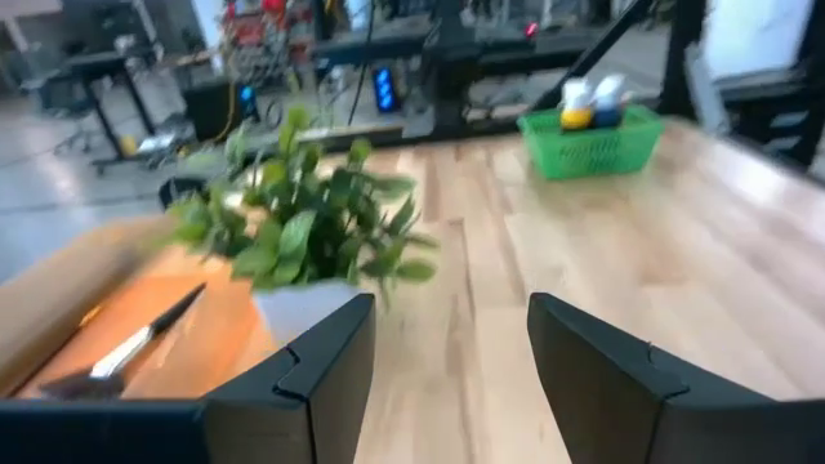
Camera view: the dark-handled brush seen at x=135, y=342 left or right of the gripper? left
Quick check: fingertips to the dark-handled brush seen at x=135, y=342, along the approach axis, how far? 18.3 centimeters
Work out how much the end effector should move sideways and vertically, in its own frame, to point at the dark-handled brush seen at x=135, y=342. left: 23.4 centimeters, down: 13.7 centimeters
